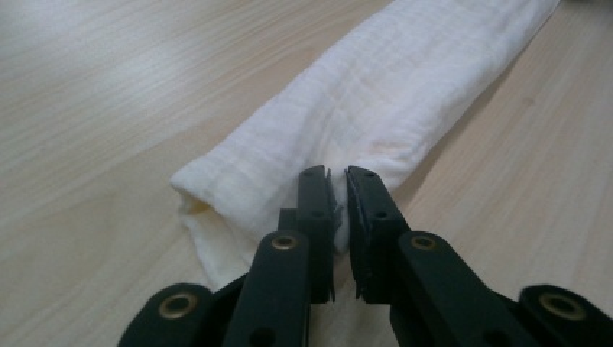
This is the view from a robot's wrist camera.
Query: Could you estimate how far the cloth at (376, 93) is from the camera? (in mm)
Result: 139 mm
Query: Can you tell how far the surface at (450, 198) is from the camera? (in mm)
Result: 124 mm
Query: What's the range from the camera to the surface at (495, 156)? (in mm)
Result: 137 mm
